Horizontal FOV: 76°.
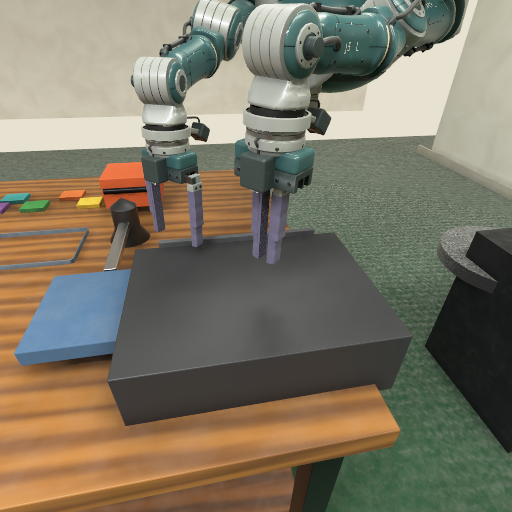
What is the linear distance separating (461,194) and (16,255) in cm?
338.0

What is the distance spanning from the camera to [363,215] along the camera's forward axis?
103.26 inches

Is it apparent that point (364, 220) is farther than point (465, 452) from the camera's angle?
Yes

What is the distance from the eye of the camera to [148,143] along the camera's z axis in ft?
1.521

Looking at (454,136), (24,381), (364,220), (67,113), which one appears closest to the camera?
(24,381)

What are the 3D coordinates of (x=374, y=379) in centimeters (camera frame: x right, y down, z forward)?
(16.1, 16.7, 44.1)

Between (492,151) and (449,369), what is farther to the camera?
(492,151)

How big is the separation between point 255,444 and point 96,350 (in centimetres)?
23.4

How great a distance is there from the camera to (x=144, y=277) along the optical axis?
491 mm

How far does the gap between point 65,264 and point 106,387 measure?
339mm

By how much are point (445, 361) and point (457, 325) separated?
19.3cm

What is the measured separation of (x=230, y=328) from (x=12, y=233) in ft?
2.125

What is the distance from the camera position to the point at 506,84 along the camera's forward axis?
2.914 metres

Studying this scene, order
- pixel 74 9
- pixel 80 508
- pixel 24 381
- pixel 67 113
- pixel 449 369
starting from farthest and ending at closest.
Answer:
pixel 67 113, pixel 74 9, pixel 449 369, pixel 24 381, pixel 80 508

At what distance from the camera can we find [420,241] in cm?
229.9

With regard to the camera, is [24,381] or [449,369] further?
[449,369]

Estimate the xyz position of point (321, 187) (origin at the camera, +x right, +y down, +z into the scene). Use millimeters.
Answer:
(624, -653, 3096)

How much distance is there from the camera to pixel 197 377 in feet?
1.210

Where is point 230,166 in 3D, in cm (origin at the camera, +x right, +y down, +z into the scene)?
(-27.9, -98.0, 355.8)

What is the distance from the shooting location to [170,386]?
1.210 ft

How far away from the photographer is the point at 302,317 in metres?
0.425

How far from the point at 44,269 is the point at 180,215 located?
0.331 meters

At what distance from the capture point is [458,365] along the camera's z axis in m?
1.320
